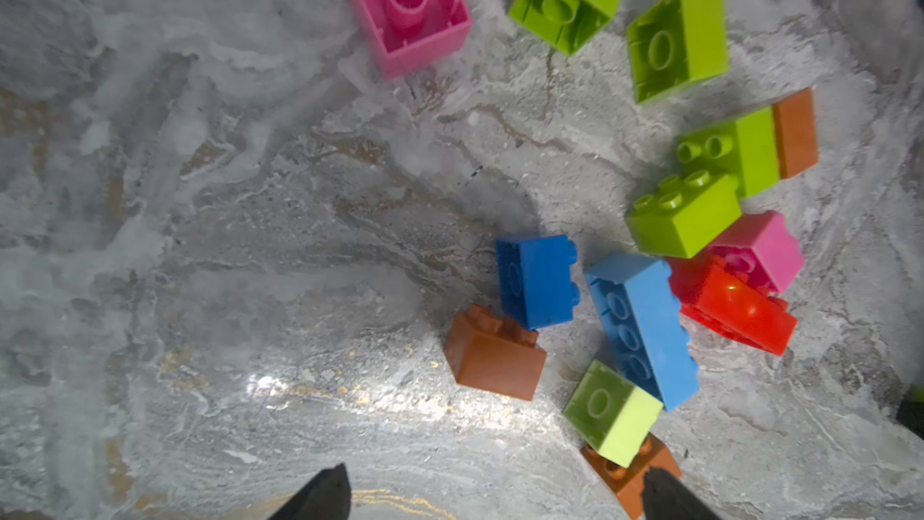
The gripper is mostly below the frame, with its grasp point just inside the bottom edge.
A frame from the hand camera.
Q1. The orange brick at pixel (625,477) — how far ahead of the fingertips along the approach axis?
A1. About 4.6 centimetres, forward only.

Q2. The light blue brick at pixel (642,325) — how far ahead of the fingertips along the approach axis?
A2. About 6.3 centimetres, forward only.

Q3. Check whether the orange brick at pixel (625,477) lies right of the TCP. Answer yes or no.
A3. yes

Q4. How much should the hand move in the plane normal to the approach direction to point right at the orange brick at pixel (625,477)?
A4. It's 6.0 centimetres to the right and 5.7 centimetres down in the gripper's frame.

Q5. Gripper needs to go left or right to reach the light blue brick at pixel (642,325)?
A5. Right, I think.

